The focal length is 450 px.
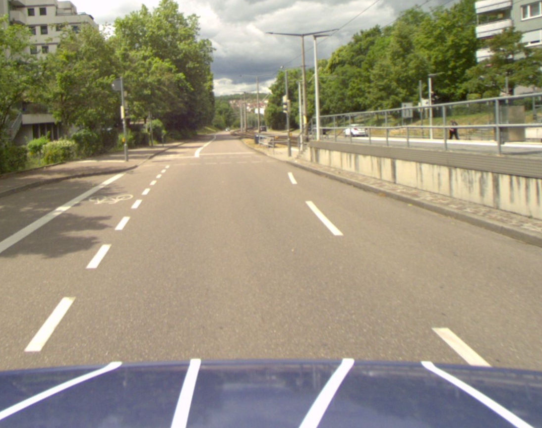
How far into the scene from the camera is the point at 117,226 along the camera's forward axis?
7.88 metres

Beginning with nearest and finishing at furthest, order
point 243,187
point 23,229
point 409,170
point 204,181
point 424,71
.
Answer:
point 23,229
point 409,170
point 243,187
point 204,181
point 424,71

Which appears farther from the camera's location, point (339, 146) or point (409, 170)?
point (339, 146)

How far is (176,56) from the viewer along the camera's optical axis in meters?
55.8

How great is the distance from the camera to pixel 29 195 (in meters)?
11.6

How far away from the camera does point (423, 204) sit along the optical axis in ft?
29.8

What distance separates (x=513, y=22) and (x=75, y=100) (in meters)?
47.6

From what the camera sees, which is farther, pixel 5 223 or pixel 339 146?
pixel 339 146

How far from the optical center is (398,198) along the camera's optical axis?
9709 millimetres

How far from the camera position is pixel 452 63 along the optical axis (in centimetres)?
5621

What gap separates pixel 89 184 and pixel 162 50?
45.8 meters

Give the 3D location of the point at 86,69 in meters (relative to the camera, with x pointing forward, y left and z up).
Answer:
(25.01, 11.26, 8.65)

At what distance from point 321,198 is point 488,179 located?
11.4 feet

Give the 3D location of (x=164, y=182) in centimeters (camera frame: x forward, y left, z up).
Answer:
(1435, 351, 102)

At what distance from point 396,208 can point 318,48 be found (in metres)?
9.70

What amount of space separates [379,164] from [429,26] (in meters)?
62.2

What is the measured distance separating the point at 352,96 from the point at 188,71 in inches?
957

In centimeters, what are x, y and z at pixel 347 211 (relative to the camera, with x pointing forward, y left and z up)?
(891, -134, 9)

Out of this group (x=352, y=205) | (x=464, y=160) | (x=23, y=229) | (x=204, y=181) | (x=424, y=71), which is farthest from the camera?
(x=424, y=71)

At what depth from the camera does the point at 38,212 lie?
9198 millimetres

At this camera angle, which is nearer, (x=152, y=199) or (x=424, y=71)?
(x=152, y=199)

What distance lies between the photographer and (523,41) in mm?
43042

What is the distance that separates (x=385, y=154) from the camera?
11.4m
